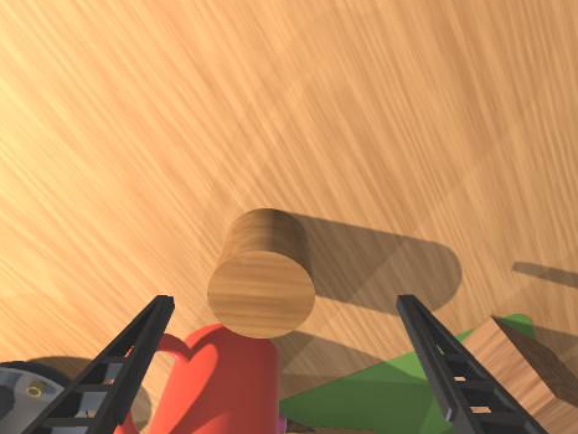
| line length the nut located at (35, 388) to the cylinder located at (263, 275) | 21 cm |
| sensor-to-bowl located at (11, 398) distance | 25 cm |
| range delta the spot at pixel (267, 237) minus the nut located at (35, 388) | -8 cm |
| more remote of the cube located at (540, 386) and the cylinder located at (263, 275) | the cube |
